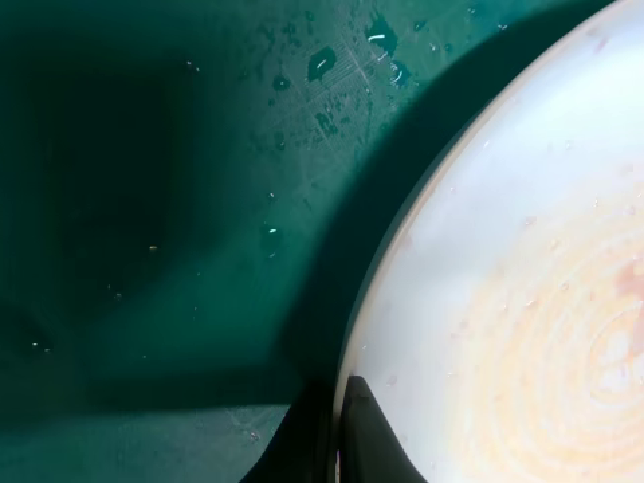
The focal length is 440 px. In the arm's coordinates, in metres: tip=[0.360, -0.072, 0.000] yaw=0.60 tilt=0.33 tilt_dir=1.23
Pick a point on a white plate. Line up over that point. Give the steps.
White plate: pixel (581, 216)
Going straight down, the gripper lands at: (325, 387)
Offset right in the picture ≈ 0.061 m
Offset up in the picture ≈ 0.037 m
Picture right, in the arm's axes = (cos(yaw), sin(yaw)) = (cos(0.60), sin(0.60)) = (0.825, 0.565)
Picture up, in the arm's axes = (-sin(yaw), cos(yaw)) = (-0.565, 0.825)
Move = offset right × picture right + offset up × picture up = 0.061 × (0.825, 0.565) + 0.037 × (-0.565, 0.825) = (0.029, 0.065) m
Target = tip + move = (0.360, -0.072) + (0.029, 0.065) = (0.389, -0.007) m
Distance to move = √(0.029² + 0.065²) = 0.071 m
Lined up to begin with (within 0.02 m)? 0.071 ≥ 0.02, so no
